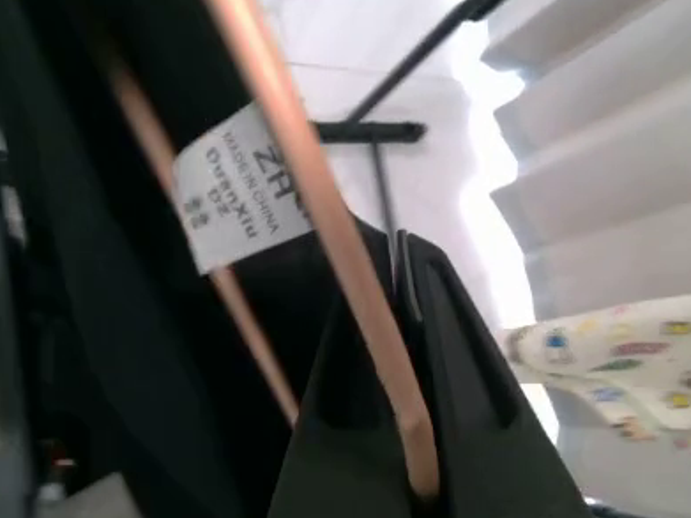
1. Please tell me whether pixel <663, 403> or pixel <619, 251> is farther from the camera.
pixel <619, 251>
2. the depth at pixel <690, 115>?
94 centimetres
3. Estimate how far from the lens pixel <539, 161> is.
123 centimetres
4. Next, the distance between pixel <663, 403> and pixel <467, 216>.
77 centimetres
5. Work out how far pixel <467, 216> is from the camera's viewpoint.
129 centimetres
